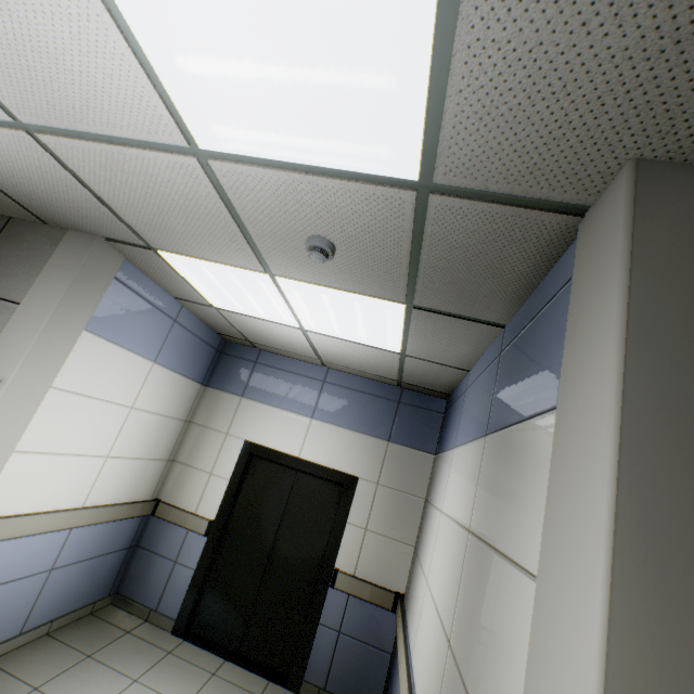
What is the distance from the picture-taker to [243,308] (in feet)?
11.0

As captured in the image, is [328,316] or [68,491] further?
[68,491]

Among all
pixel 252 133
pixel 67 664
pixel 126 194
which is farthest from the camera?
pixel 67 664

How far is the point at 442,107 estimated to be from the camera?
1.04 meters

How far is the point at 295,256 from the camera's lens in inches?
83.1

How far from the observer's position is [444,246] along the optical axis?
161 centimetres

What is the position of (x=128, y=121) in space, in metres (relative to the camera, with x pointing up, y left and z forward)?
(0.96, 0.93, 1.47)

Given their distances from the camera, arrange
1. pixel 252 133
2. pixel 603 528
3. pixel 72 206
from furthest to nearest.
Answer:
pixel 72 206 → pixel 252 133 → pixel 603 528

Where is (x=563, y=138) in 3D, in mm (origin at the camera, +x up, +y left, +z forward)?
(607, -629, 1009)

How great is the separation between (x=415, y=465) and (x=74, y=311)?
3.64 metres

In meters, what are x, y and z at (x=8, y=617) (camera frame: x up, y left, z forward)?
(-2.19, 2.74, 2.80)

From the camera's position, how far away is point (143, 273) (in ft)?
10.7

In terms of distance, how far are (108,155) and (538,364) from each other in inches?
88.1

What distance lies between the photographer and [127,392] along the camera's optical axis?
3422 mm

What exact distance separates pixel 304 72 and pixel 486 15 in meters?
0.52

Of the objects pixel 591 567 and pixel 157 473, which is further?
pixel 157 473

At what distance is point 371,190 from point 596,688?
1529mm

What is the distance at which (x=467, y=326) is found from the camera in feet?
7.53

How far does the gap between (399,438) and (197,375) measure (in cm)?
268

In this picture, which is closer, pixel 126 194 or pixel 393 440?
pixel 126 194

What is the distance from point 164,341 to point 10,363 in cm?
139

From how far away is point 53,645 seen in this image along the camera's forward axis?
307cm

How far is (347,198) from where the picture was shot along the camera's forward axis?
151 centimetres
